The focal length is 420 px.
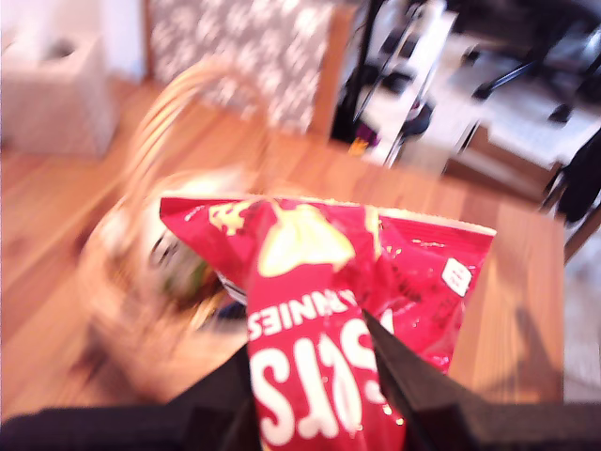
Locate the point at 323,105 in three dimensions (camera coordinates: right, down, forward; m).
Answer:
(0.025, -0.189, 0.642)

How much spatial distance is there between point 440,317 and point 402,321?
0.59 inches

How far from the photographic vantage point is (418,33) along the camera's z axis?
1.943m

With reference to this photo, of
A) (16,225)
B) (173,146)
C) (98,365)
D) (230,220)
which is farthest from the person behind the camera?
(173,146)

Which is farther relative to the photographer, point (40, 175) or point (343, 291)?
point (40, 175)

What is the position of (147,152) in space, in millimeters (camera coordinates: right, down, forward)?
(-87, -43, 233)

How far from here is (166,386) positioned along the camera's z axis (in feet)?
0.998

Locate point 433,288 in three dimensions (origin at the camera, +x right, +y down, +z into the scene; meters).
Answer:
(0.043, 0.020, 0.144)

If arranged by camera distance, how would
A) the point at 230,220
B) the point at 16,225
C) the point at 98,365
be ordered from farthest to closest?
1. the point at 16,225
2. the point at 98,365
3. the point at 230,220

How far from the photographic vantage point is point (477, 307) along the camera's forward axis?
0.471 metres

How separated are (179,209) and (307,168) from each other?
0.482 m

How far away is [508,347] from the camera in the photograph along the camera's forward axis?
1.457 feet

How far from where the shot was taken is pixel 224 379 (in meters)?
0.089

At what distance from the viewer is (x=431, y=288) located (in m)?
0.144

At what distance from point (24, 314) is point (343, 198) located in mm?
380

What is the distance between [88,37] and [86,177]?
18.2 cm

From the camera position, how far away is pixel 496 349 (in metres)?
0.441

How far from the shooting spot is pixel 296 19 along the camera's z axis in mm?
588

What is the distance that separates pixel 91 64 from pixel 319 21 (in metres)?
0.300

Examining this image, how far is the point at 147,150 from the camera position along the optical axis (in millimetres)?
232

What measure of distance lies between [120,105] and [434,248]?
0.657m

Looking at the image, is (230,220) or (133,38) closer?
(230,220)

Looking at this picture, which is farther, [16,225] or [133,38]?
[133,38]
